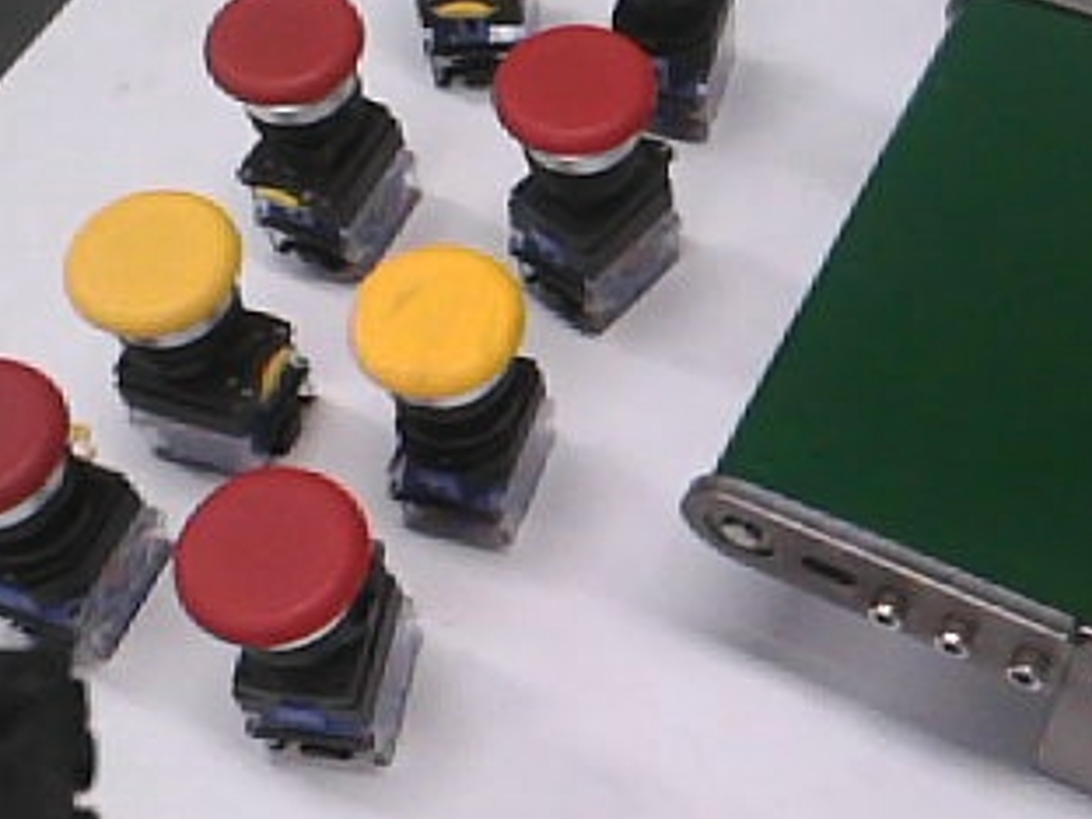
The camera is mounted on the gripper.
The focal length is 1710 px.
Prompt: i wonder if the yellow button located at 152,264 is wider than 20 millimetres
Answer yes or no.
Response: yes

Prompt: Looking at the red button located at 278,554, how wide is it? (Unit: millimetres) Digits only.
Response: 38

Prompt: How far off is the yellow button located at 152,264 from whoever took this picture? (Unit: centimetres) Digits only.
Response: 37.3

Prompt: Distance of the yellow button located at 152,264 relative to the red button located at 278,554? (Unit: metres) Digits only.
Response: 0.078

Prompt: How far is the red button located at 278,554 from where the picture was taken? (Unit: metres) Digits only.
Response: 0.335

